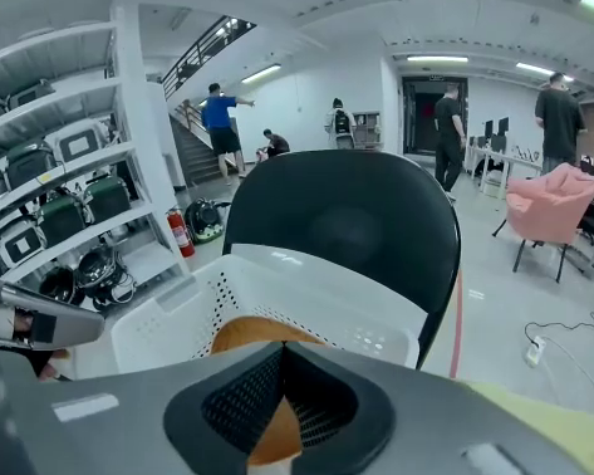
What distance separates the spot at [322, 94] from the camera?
About 353.8 cm from the camera.

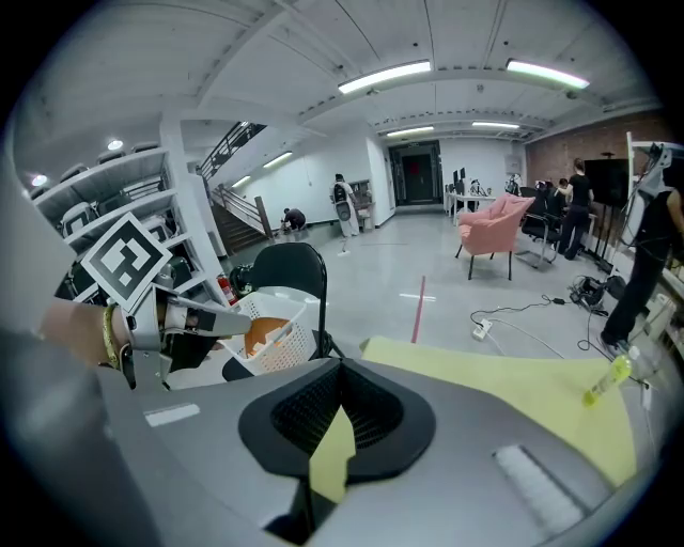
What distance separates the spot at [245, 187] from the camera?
About 536.3 cm from the camera.

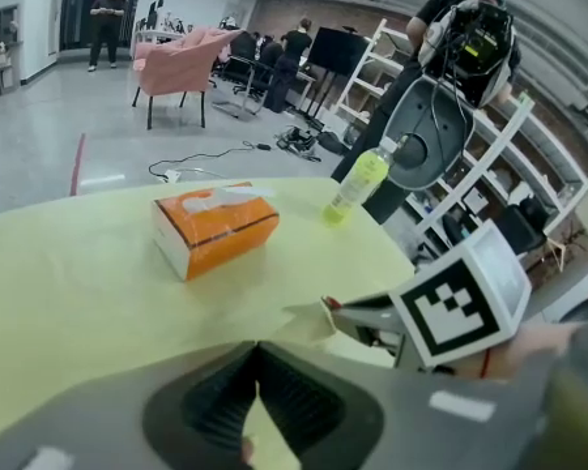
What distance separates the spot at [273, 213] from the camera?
About 28.4 cm from the camera.

